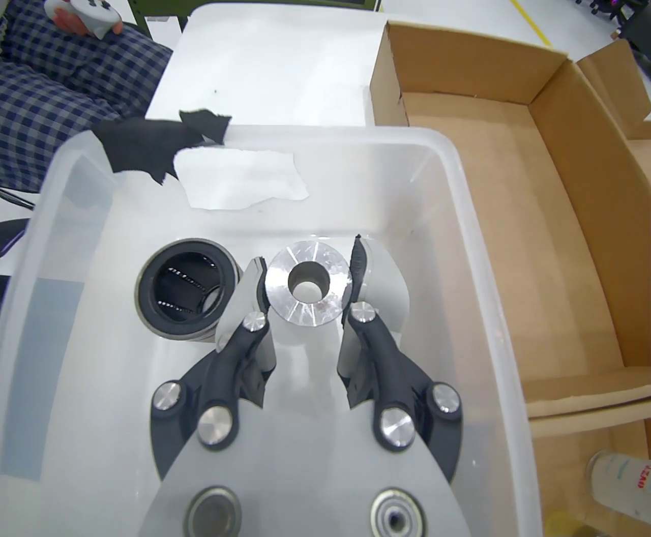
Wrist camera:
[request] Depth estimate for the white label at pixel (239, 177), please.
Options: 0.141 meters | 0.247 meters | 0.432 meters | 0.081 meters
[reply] 0.141 meters
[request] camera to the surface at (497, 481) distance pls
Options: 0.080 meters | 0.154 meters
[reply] 0.080 meters
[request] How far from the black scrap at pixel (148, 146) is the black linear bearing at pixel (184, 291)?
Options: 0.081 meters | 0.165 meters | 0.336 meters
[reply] 0.081 meters
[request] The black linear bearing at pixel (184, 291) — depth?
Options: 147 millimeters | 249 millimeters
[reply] 147 millimeters
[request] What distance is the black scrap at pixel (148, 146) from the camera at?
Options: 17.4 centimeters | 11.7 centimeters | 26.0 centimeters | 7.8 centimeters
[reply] 11.7 centimeters
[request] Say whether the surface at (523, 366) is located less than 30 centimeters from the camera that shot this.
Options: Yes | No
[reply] Yes
